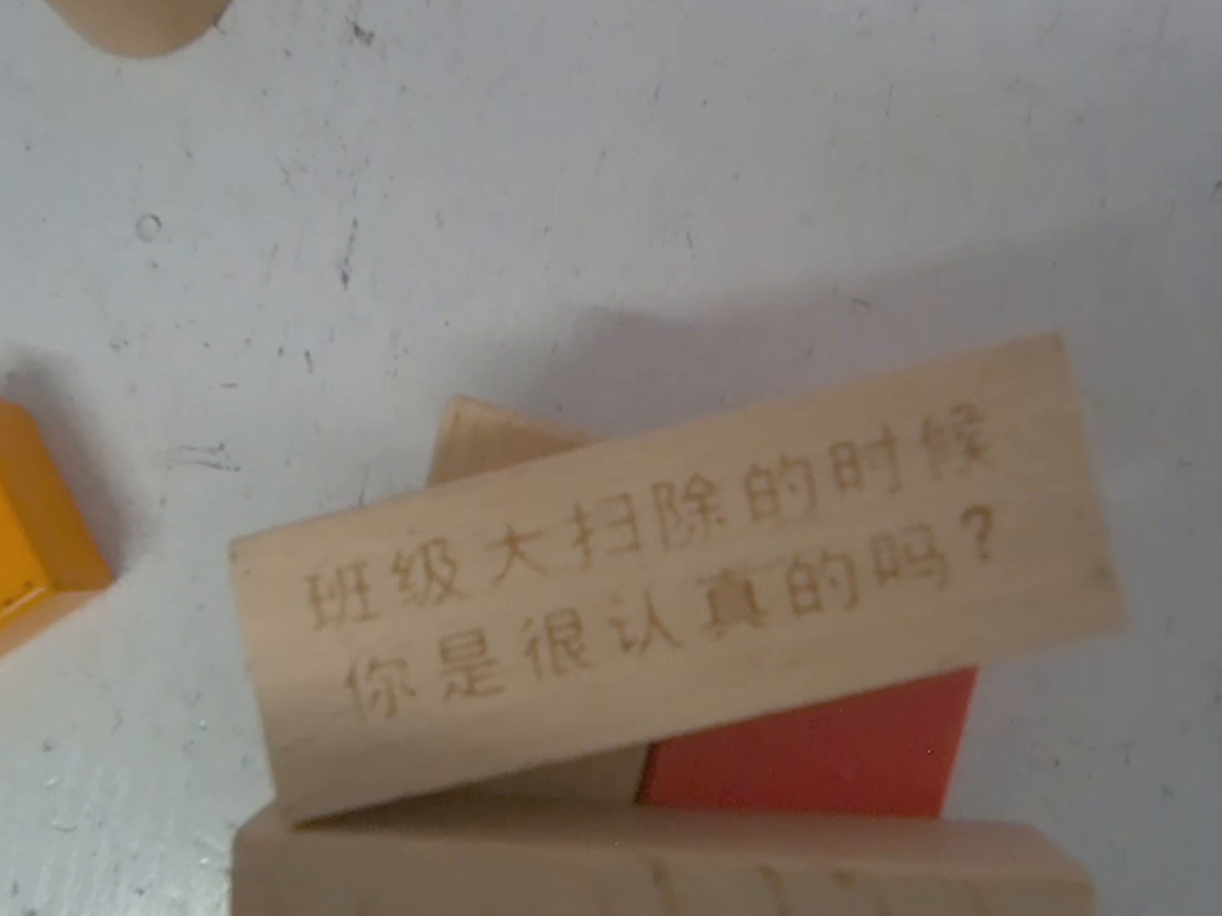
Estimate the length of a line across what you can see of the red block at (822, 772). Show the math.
True span ≈ 2.9 cm
Opposite edges: (677, 807), (959, 740)
Apparent span = √((959 - 677)² + (807 - 740)²) = 290 px
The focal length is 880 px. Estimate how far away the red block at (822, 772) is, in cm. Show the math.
Distance from the camera = focal length · true span / apparent span = 880 · 2.9 / 290 = 8.8 cm
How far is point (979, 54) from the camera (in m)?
0.118
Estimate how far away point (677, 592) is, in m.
0.079
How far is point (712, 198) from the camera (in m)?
0.120
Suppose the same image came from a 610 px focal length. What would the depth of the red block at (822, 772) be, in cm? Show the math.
Distance from the camera = focal length · true span / apparent span = 610 · 2.9 / 290 = 6.1 cm
